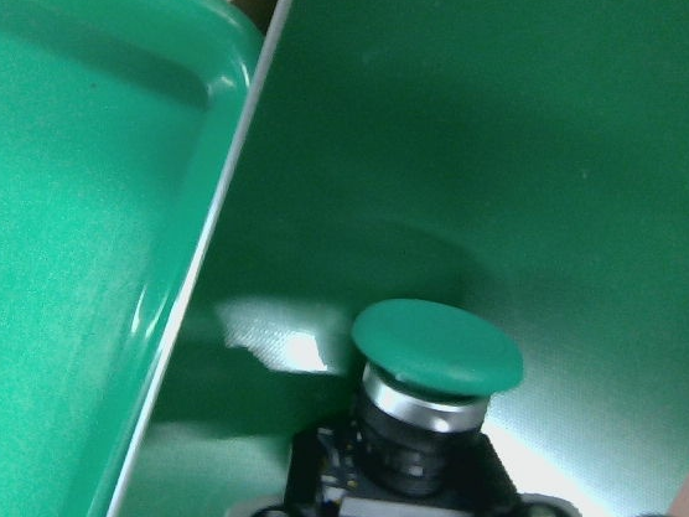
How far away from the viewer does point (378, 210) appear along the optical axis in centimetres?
13.4

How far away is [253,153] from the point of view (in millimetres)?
127

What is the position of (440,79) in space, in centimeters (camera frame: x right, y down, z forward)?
(2.1, -4.0, 12.9)

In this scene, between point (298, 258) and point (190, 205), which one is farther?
point (190, 205)

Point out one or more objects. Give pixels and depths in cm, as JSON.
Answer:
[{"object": "green mushroom-capped push-button", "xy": [438, 349], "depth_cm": 13.1}]

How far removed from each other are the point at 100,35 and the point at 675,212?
171 millimetres

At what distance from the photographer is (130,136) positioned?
18.6 centimetres

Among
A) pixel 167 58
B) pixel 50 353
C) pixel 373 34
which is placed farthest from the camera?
pixel 50 353

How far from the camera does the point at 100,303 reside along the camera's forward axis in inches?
7.79

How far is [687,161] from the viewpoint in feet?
0.466

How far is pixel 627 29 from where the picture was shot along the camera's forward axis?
13.2 centimetres

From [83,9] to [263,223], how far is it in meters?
0.094

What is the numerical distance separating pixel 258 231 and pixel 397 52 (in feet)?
0.164

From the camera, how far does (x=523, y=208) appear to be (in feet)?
0.457

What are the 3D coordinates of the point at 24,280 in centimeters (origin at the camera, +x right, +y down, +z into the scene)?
(-10.7, 0.7, 19.2)

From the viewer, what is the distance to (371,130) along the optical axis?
12.9 cm

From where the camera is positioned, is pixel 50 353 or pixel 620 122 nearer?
pixel 620 122
